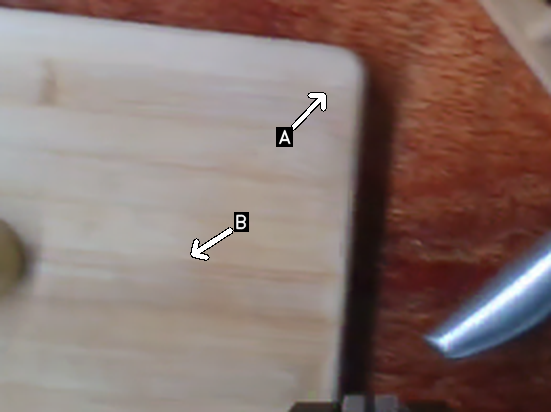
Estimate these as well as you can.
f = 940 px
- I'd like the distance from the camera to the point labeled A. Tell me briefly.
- The z-distance from the camera to the point labeled A is 39.9 centimeters.
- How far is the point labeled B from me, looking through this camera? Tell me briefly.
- The camera sees the point labeled B at a depth of 41.2 centimeters.
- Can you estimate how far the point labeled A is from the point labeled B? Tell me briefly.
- From the point labeled B to the point labeled A it is 8.8 centimeters.
